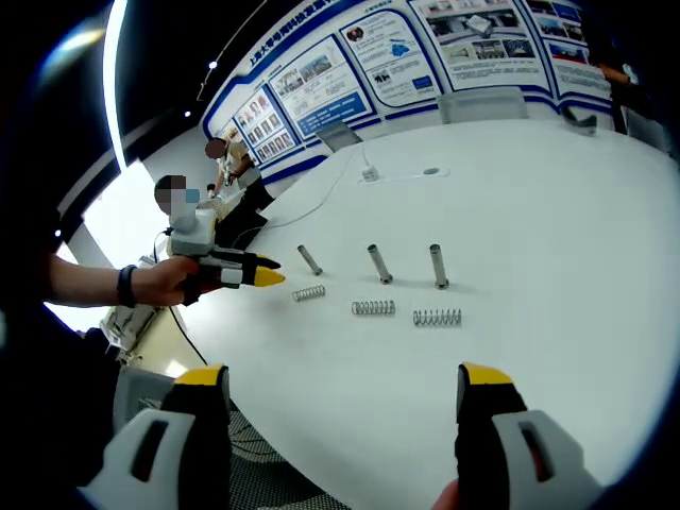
Report the depth value at the point at (154,311).
Answer:
2.978 meters.
Can you tell how far the point at (448,255) is from the camera?
Answer:
0.272 meters.
The point at (210,358) vs the point at (486,354): is the first one nearer the camera? Reply YES or NO.
Answer:
NO.
Measure the straight-line distance from the point at (210,358) to the point at (448,255).
Answer:
0.423 meters.
What distance separates the point at (375,109) from the camera?
Answer:
1.907 meters.
Along the viewing direction, how far away is the point at (367,215)?
Answer:
0.446 meters.
